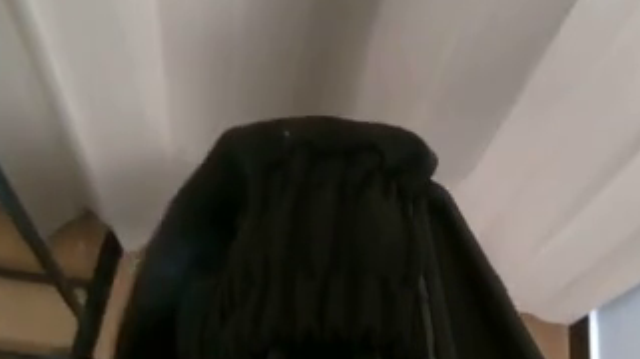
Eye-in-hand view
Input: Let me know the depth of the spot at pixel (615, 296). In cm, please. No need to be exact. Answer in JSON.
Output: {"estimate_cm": 123}
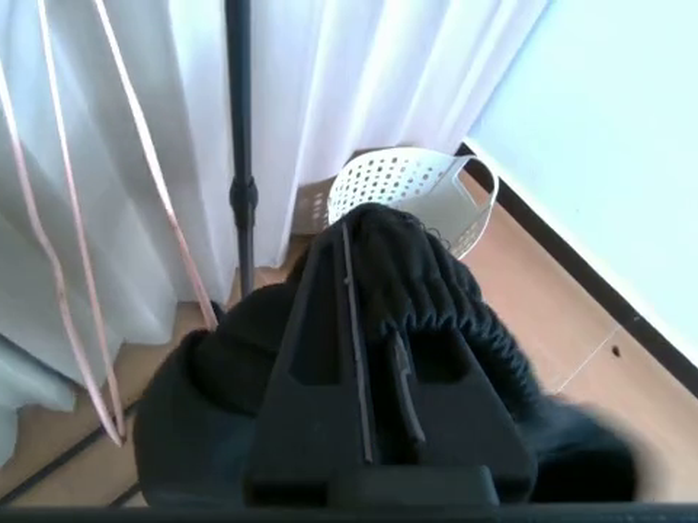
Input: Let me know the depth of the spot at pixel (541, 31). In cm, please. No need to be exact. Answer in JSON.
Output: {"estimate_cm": 127}
